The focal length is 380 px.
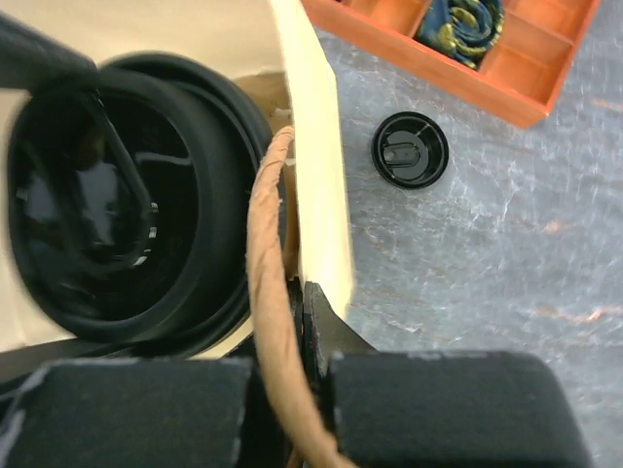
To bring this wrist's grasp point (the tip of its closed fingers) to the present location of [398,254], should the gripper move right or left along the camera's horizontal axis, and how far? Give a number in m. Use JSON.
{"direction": "right", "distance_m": 0.104}

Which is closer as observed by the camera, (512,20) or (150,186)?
(150,186)

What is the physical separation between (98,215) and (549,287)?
0.48 m

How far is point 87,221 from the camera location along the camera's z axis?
0.10 meters

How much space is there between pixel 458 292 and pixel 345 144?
21.6 centimetres

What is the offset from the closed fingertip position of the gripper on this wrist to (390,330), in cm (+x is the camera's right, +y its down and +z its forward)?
(9.3, 8.6, 28.1)

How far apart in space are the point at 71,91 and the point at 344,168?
366mm

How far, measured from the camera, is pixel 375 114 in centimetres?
45.2

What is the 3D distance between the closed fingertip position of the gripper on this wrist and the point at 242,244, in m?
0.06

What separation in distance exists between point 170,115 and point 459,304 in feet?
1.37

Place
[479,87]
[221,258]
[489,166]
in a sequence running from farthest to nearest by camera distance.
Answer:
[489,166] > [479,87] > [221,258]

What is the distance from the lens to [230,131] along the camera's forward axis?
3.82 inches

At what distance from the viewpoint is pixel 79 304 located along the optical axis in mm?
102

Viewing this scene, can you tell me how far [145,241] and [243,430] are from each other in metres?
0.07

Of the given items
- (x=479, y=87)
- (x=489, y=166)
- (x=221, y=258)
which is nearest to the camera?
(x=221, y=258)

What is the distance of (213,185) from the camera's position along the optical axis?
85mm

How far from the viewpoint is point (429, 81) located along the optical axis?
1.497ft

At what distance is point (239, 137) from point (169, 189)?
0.87 inches

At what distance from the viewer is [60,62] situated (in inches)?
3.50

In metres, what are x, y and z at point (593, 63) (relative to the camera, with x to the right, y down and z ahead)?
(0.356, -0.214, 0.472)

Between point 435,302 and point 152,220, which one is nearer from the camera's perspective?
point 152,220

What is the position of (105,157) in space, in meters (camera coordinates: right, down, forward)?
(-0.054, -0.021, 0.100)

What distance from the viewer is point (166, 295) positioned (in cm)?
8.9

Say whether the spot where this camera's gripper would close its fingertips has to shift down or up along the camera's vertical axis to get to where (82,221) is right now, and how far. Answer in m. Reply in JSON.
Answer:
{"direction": "up", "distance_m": 0.024}

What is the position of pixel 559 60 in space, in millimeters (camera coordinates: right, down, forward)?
(288, -201, 435)

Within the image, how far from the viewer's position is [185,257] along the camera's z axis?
0.09 m

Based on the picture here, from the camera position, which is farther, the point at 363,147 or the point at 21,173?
the point at 363,147
